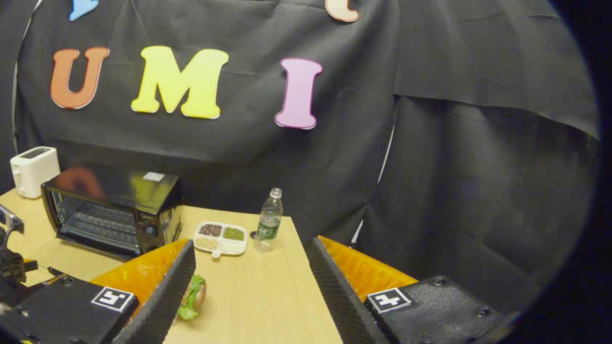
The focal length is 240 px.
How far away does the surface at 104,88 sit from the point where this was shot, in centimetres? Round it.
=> 57cm
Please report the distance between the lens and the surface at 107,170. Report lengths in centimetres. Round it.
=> 48cm
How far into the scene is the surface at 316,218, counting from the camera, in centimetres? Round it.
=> 101cm
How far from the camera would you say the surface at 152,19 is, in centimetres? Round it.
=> 55cm
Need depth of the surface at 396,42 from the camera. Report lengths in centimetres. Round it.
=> 84cm
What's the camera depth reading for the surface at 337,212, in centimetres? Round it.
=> 103cm
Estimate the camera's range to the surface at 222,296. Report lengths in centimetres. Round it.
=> 43cm
